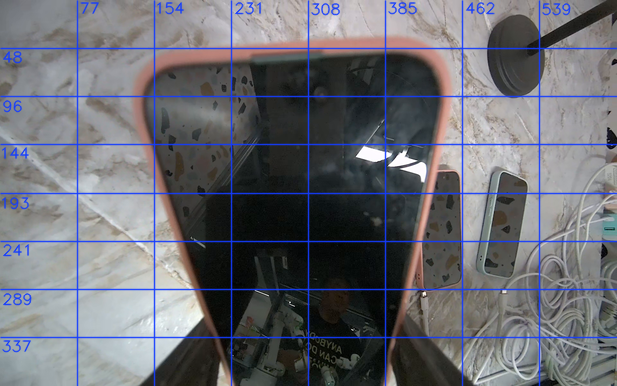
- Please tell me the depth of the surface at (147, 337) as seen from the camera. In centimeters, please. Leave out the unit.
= 19.3
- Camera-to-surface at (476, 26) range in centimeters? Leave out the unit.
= 31.8
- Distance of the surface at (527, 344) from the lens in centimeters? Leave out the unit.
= 36.1
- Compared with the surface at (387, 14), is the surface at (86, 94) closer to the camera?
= Yes.
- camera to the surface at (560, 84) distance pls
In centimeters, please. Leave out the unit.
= 38.7
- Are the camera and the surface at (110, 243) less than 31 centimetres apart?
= Yes.
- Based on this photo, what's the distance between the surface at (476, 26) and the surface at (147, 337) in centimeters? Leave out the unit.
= 54.1
